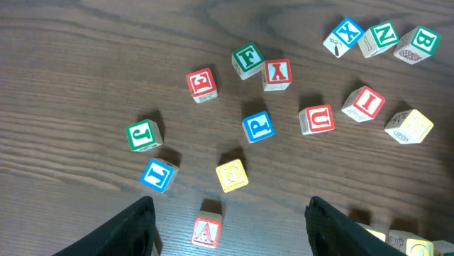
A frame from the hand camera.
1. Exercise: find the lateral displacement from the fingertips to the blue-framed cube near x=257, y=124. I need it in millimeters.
Close to 34 millimeters to the right.
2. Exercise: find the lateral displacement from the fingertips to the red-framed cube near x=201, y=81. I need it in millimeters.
Close to 32 millimeters to the left.
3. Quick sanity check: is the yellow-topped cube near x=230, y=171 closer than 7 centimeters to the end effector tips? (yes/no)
no
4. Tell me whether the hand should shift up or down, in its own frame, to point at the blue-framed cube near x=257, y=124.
In the end effector's frame, the vertical direction toward the blue-framed cube near x=257, y=124 is down.
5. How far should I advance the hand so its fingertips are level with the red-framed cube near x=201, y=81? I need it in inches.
Around 7.9 inches forward.
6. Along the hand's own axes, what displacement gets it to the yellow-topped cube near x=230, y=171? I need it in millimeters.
Move the gripper 3 millimeters to the right, 87 millimeters down and 143 millimeters forward.
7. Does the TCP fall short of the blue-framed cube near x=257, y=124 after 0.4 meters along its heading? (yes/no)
no
